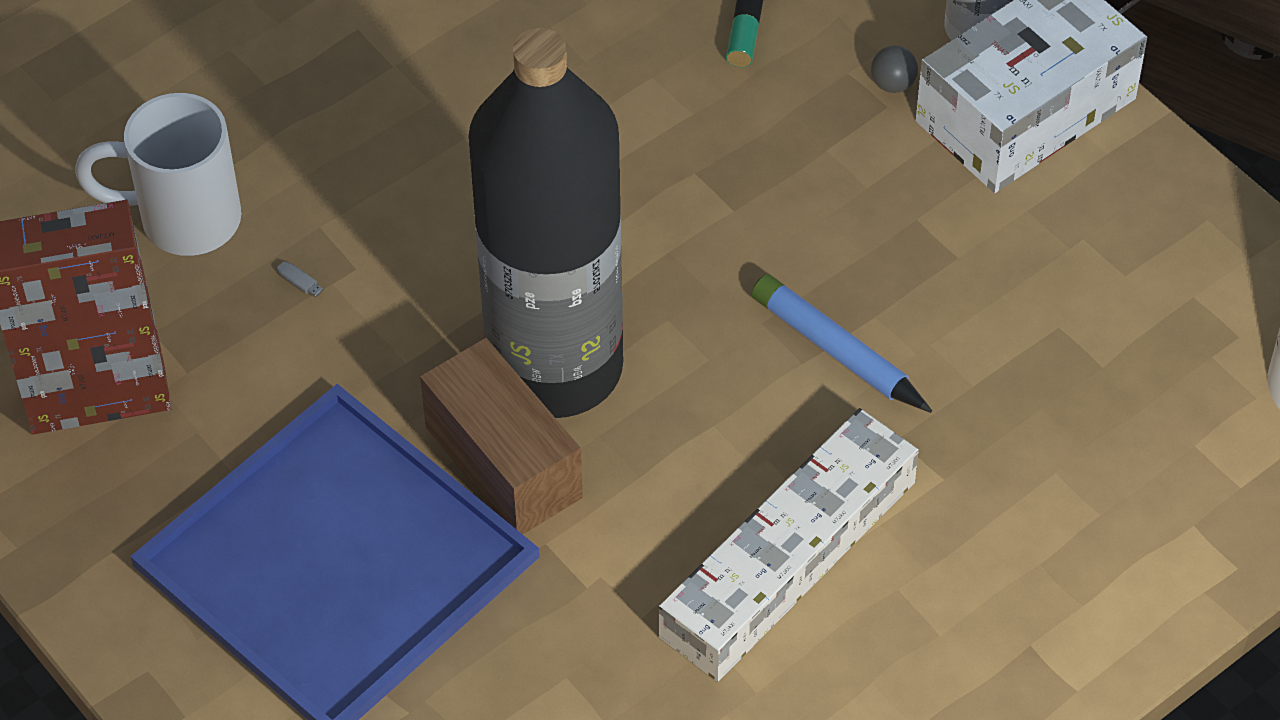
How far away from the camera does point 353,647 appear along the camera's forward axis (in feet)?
6.456

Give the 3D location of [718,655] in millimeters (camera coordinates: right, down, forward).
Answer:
(47, 175, 1928)

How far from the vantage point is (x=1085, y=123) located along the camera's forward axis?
2.183 metres

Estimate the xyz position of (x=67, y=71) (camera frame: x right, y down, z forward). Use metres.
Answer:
(-0.393, -0.198, 2.230)

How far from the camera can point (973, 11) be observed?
7.223ft

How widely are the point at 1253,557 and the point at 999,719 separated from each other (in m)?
0.198

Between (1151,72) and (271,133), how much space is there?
1.417m

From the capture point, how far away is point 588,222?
6.264 feet

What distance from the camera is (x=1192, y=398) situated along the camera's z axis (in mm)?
2071

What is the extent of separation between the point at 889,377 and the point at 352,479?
34.5 cm

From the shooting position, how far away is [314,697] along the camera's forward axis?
1948mm

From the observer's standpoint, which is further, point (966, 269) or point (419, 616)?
point (966, 269)

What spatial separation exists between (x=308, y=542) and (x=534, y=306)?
20.7 centimetres

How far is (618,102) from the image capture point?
7.255 feet

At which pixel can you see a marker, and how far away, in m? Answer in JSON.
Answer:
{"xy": [837, 341], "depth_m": 2.075}

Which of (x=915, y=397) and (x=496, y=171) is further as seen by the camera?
(x=915, y=397)

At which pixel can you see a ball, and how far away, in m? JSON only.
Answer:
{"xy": [894, 69], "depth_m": 2.190}

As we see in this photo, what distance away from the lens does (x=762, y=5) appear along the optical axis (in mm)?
2247
